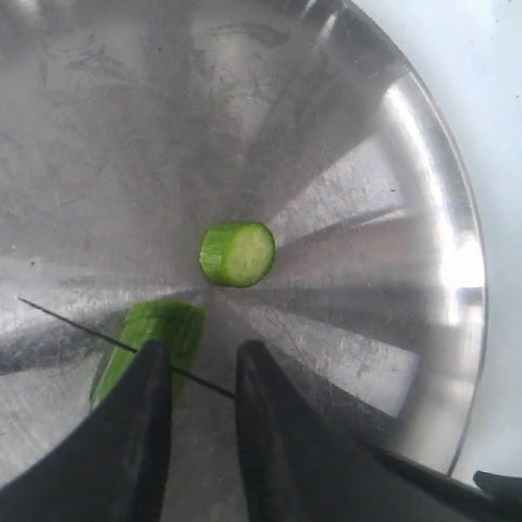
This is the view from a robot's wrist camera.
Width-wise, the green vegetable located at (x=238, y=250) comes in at 0.026 m.
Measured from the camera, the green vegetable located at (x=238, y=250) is 0.176 m away.
